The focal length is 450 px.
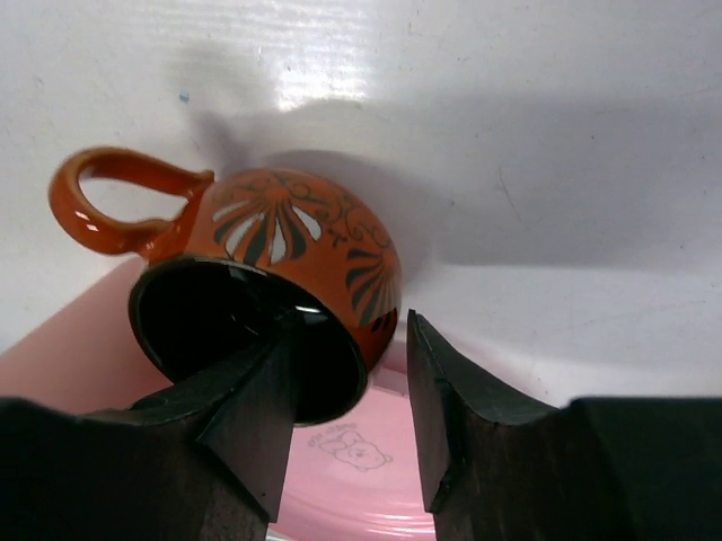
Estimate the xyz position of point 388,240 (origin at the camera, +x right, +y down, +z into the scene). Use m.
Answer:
(0.006, -0.009, 0.142)

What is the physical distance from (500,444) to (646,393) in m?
0.184

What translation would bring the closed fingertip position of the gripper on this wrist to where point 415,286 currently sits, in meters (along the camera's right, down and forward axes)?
(0.024, -0.011, 0.028)

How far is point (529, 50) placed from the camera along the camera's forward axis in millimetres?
118

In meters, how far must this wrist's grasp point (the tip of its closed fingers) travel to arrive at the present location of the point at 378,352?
0.023

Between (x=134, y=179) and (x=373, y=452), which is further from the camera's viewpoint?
(x=373, y=452)

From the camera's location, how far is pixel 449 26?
11.8cm

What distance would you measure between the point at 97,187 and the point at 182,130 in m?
0.053

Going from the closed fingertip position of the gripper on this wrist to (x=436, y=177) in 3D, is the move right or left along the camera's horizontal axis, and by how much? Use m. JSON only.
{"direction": "right", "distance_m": 0.027}

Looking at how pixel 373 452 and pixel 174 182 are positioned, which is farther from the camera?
pixel 373 452

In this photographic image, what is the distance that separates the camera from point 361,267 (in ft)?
0.404

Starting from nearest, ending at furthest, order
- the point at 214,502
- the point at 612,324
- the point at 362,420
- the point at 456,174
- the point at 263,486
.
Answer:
the point at 214,502 → the point at 263,486 → the point at 456,174 → the point at 612,324 → the point at 362,420

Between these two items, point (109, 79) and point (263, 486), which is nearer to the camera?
point (263, 486)

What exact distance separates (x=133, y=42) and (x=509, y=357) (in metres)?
0.182

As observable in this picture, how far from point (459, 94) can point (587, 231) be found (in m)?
0.063

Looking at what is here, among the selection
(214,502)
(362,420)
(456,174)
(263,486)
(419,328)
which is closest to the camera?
(214,502)

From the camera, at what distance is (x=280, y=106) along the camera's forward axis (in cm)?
14.2

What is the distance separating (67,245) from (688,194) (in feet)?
0.812

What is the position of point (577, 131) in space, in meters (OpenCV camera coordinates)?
(0.061, -0.040, 0.129)

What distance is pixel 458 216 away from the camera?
154 mm

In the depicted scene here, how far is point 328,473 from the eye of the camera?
282mm

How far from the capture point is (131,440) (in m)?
0.045

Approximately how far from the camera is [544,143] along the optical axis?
0.435ft

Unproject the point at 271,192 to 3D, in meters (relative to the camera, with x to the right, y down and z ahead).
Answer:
(-0.027, -0.021, 0.124)

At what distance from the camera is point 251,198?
121 mm

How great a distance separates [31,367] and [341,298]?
0.353ft

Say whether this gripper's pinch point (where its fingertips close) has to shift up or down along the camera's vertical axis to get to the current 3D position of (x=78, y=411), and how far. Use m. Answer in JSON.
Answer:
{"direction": "down", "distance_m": 0.026}
